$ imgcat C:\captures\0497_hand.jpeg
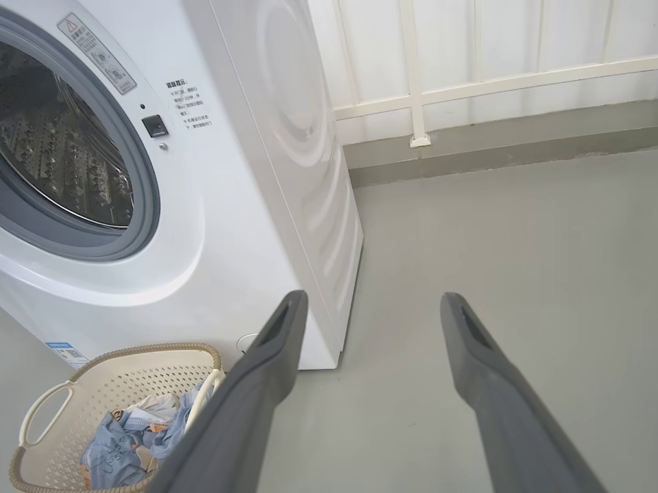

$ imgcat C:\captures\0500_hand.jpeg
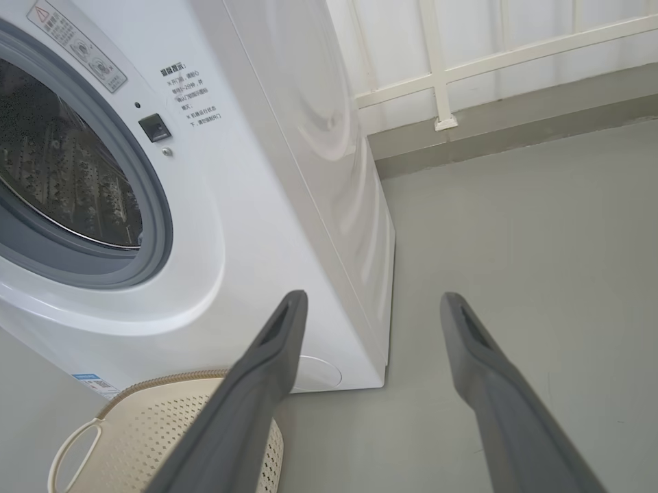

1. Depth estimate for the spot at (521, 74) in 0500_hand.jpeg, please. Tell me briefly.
Around 99.5 cm.
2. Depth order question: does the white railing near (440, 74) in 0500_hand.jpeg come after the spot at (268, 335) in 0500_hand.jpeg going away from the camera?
Yes.
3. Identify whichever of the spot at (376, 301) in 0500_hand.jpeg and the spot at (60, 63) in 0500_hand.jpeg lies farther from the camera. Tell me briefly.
The spot at (376, 301) in 0500_hand.jpeg is the more distant one.
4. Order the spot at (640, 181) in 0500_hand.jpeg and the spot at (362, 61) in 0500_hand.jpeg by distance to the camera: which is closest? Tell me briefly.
The spot at (640, 181) in 0500_hand.jpeg sits closer.
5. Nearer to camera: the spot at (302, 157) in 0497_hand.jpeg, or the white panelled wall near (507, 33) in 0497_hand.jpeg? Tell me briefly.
Pretty sure it's the spot at (302, 157) in 0497_hand.jpeg.
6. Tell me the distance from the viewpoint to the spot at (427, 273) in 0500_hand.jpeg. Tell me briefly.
Maybe 68.6 cm.
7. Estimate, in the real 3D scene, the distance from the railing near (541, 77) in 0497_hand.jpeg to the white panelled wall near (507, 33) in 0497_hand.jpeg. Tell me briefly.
About 16.5 cm apart.
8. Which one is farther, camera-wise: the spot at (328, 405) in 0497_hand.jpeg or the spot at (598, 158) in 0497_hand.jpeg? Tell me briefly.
That would be the spot at (598, 158) in 0497_hand.jpeg.
